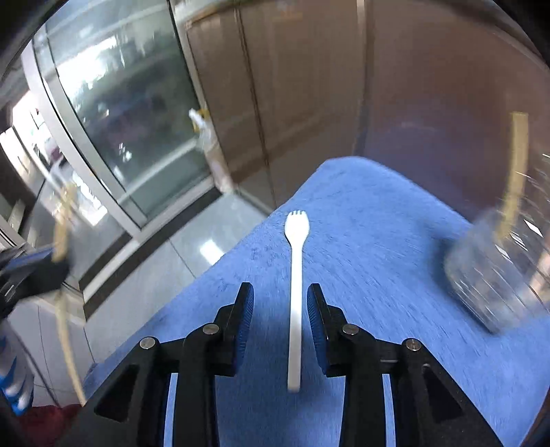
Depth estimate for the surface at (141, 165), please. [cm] Roughly 72.2cm.
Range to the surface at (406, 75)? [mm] Roughly 165mm from the viewpoint.
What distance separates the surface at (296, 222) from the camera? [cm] Roughly 24.5cm from the viewpoint.
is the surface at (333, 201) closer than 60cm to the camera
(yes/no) yes
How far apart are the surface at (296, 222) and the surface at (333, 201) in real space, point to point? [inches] Roughly 2.4in in a straight line.
